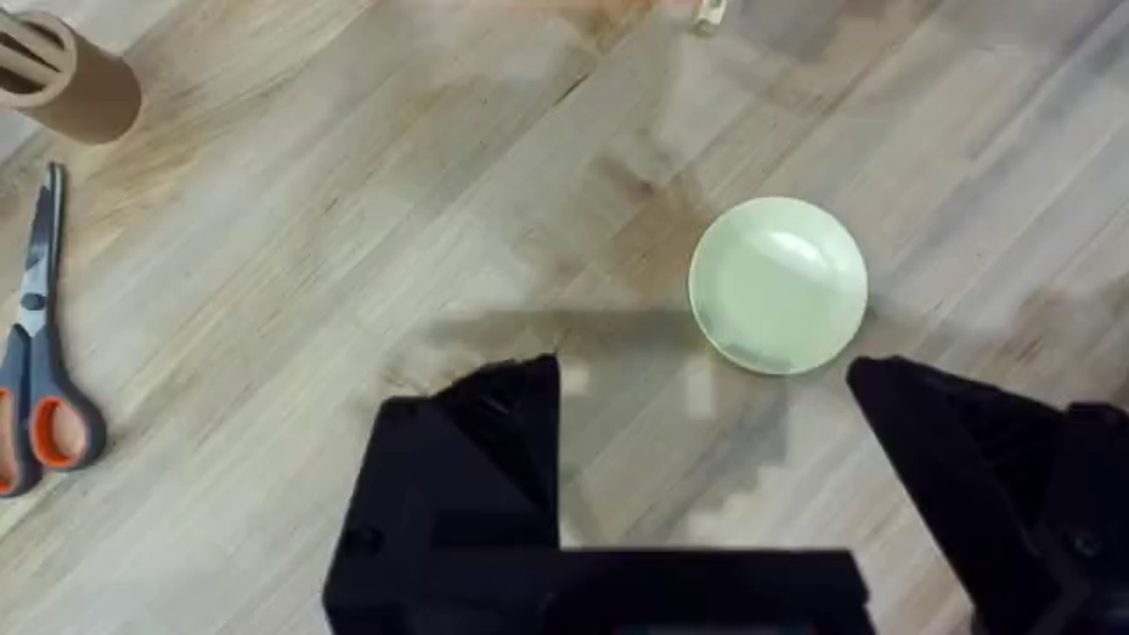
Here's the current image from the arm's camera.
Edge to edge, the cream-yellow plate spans 4.5 inches.
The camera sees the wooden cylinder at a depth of 15.4 inches.
